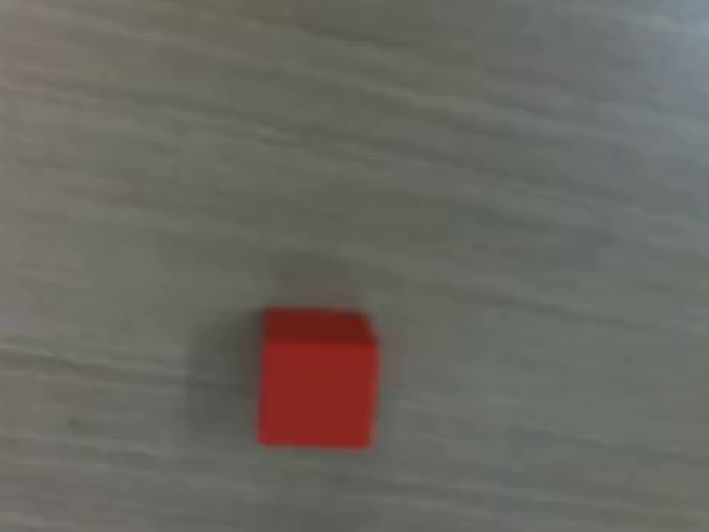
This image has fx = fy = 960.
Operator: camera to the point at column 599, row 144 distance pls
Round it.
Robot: 23 cm
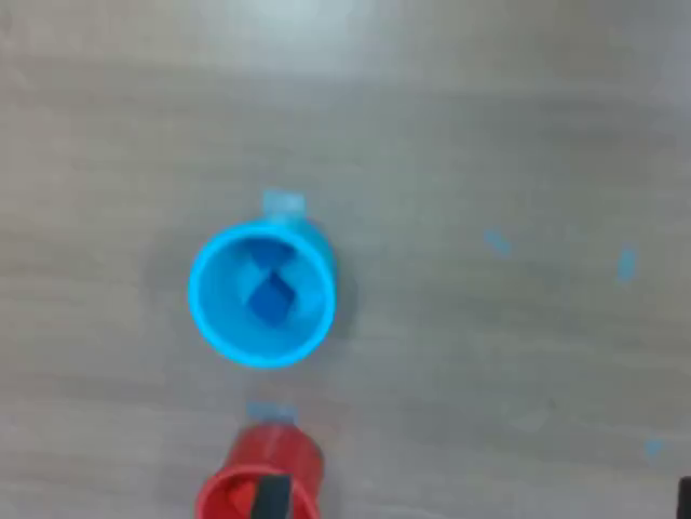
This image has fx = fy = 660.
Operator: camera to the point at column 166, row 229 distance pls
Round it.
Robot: 51 cm
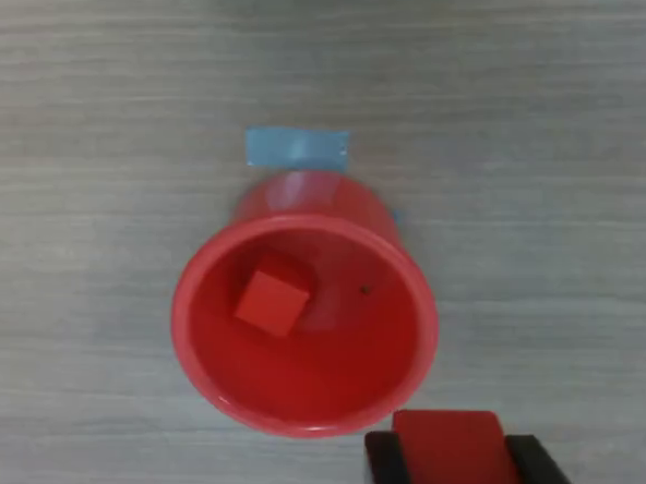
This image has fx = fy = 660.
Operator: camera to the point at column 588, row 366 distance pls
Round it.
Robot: 33 cm
